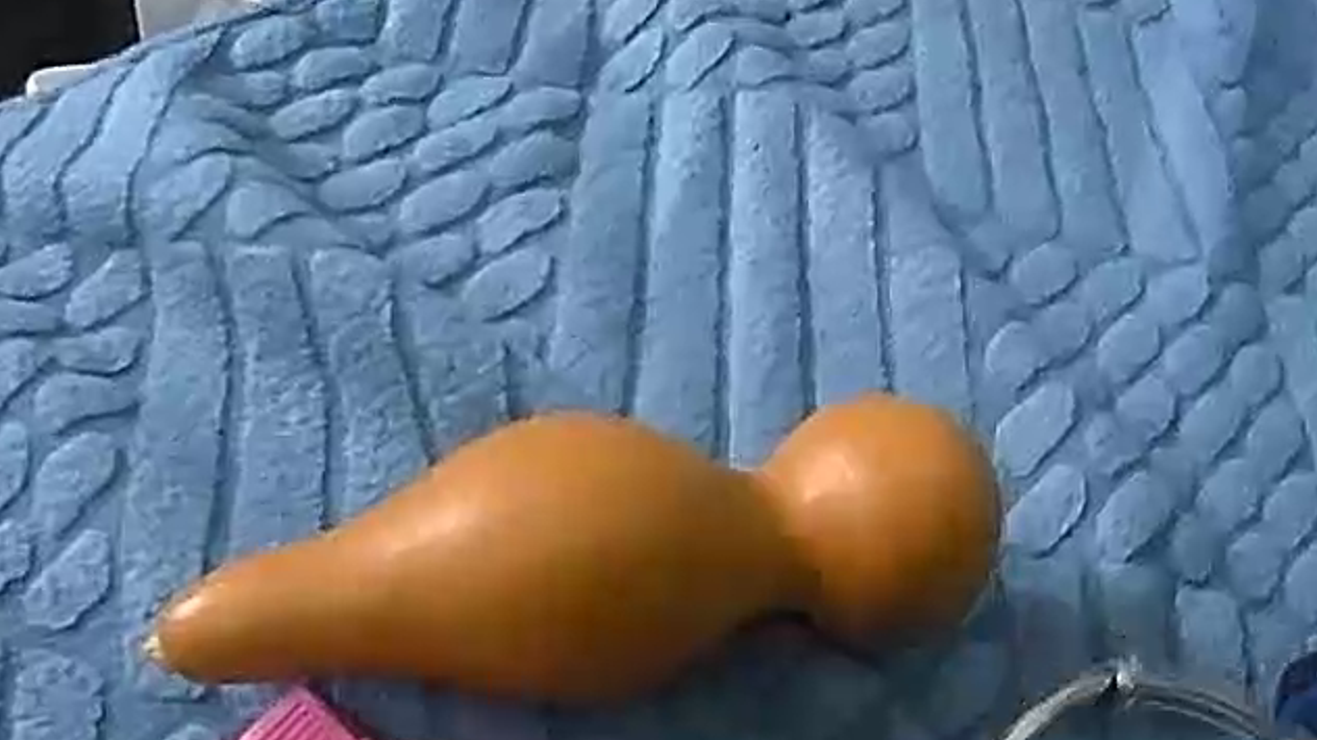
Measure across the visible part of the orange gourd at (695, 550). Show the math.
Actual span: about 8.0 cm
Endpoints: (207, 575), (996, 535)
Span in pixels = sqrt((996 - 207)^2 + (575 - 535)^2) = 790 px
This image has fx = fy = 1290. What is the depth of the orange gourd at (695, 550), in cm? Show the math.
Distance from the camera = focal length * actual span / span in pixels = 1290 * 8.0 / 790 = 13.1 cm
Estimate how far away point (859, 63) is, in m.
0.193
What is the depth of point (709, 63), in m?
0.184
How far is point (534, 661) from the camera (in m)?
0.123
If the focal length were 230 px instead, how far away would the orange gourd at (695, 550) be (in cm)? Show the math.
Distance from the camera = focal length * actual span / span in pixels = 230 * 8.0 / 790 = 2.3 cm
